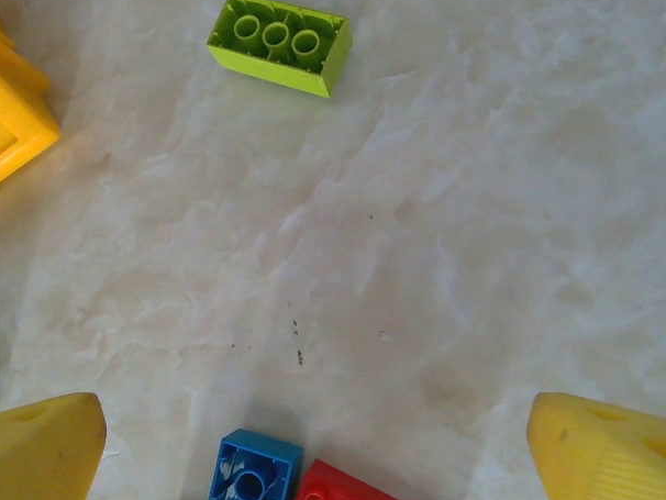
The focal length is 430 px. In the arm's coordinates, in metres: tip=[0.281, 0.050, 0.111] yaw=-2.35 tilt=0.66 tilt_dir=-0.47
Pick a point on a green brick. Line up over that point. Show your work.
Green brick: pixel (293, 46)
Spot straight below the gripper: (370, 370)
Error right in the picture ≈ -0.028 m
Error up in the picture ≈ 0.148 m
Picture right, in the arm's axes = (cos(yaw), sin(yaw)) = (cos(-2.35), sin(-2.35)) = (-0.703, -0.711)
Picture up, in the arm's axes = (-sin(yaw), cos(yaw)) = (0.711, -0.703)
Move = error right × picture right + error up × picture up = -0.028 × (-0.703, -0.711) + 0.148 × (0.711, -0.703) = (0.125, -0.084) m
Goal = tip + move = (0.281, 0.050) + (0.125, -0.084) = (0.406, -0.034) m
Distance to move = √(0.125² + (-0.084)²) = 0.151 m
Lined up to begin with (within 0.02 m)? 0.151 ≥ 0.02, so no
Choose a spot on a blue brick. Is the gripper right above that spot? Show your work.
Blue brick: pixel (256, 471)
Spot straight below the gripper: (370, 370)
Error right in the picture ≈ -0.045 m
Error up in the picture ≈ -0.039 m
Picture right, in the arm's axes = (cos(yaw), sin(yaw)) = (cos(-2.35), sin(-2.35)) = (-0.703, -0.711)
Picture up, in the arm's axes = (-sin(yaw), cos(yaw)) = (0.711, -0.703)
Move = error right × picture right + error up × picture up = -0.045 × (-0.703, -0.711) + (-0.039) × (0.711, -0.703) = (0.004, 0.059) m
Goal = tip + move = (0.281, 0.050) + (0.004, 0.059) = (0.285, 0.109) m
Distance to move = √(0.004² + 0.059²) = 0.059 m
Lined up (within 0.02 m)? 0.059 ≥ 0.02, so no
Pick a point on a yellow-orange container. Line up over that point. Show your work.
Yellow-orange container: pixel (14, 129)
Spot straight below the gripper: (370, 370)
Error right in the picture ≈ -0.164 m
Error up in the picture ≈ 0.115 m
Picture right, in the arm's axes = (cos(yaw), sin(yaw)) = (cos(-2.35), sin(-2.35)) = (-0.703, -0.711)
Picture up, in the arm's axes = (-sin(yaw), cos(yaw)) = (0.711, -0.703)
Move = error right × picture right + error up × picture up = -0.164 × (-0.703, -0.711) + 0.115 × (0.711, -0.703) = (0.197, 0.036) m
Goal = tip + move = (0.281, 0.050) + (0.197, 0.036) = (0.478, 0.086) m
Distance to move = √(0.197² + 0.036²) = 0.200 m
Lined up to begin with (within 0.02 m)? 0.200 ≥ 0.02, so no
